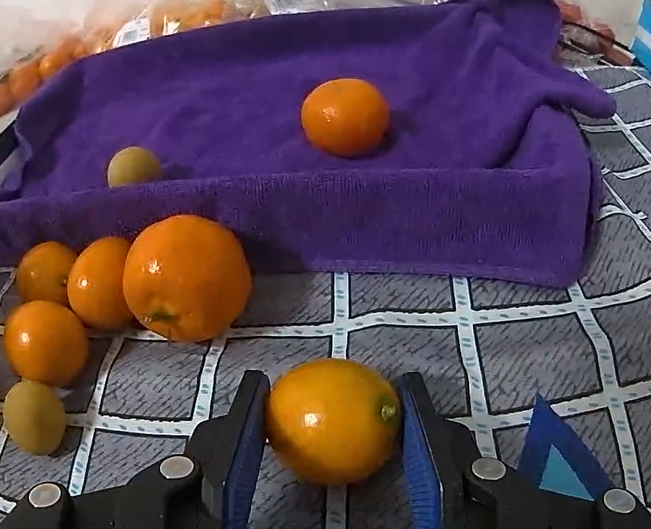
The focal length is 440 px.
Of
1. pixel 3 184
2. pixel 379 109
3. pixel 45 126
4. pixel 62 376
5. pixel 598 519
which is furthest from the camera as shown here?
pixel 45 126

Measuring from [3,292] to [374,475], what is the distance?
0.192 metres

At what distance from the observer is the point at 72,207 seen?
15.8 cm

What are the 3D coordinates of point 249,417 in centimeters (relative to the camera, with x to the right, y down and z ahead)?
(-1.7, 3.5, 9.6)

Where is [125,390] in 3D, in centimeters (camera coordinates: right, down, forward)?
(-6.8, 4.3, 13.6)

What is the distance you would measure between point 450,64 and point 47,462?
0.277 m

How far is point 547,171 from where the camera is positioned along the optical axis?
13.0cm

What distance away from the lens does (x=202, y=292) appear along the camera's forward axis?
0.424ft

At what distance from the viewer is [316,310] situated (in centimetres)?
15.2

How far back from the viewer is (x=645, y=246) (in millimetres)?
136

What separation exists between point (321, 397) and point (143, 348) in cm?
8.2

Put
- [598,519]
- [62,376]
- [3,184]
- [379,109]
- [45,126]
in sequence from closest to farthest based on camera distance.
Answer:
[598,519]
[62,376]
[379,109]
[3,184]
[45,126]

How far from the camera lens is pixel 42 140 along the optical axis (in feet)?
0.863

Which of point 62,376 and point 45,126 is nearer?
point 62,376

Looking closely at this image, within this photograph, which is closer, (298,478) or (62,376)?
(298,478)

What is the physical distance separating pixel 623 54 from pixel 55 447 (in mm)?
427

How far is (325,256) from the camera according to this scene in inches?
6.15

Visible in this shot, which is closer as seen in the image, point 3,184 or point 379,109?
point 379,109

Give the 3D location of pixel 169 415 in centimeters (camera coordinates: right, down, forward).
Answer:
(-4.9, 4.7, 12.9)

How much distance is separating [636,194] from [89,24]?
20.64 inches

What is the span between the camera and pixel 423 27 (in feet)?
0.868

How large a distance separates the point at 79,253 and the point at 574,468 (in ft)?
0.641

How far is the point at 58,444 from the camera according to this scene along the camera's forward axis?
0.120 m
